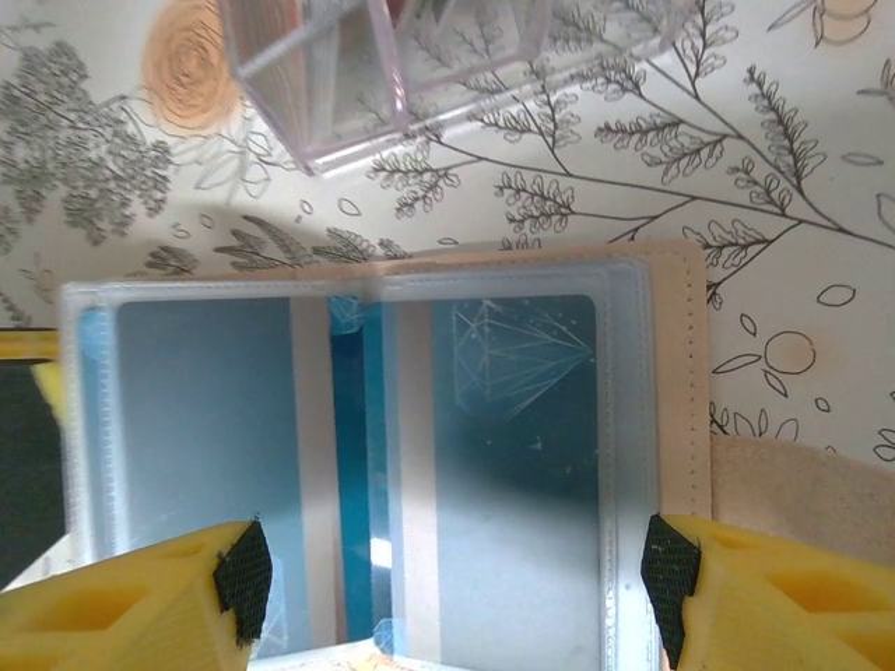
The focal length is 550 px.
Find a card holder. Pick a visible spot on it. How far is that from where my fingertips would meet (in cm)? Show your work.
Where the fingertips would meet: at (458, 543), depth ≈ 9.3 cm
Card holder: at (330, 408), depth ≈ 12.8 cm
Forward = object depth − fingertip depth = 12.8 − 9.3 = 3.5 cm
Right of the fingertips ≈ -2.9 cm
Down from the fingertips ≈ -1.8 cm
Distance = √(forward² + right² + down²) = √(3.5² + (-2.9)² + (-1.8)²) = 4.9 cm
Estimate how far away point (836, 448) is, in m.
0.11
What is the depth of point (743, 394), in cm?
11.2
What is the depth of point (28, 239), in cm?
18.6
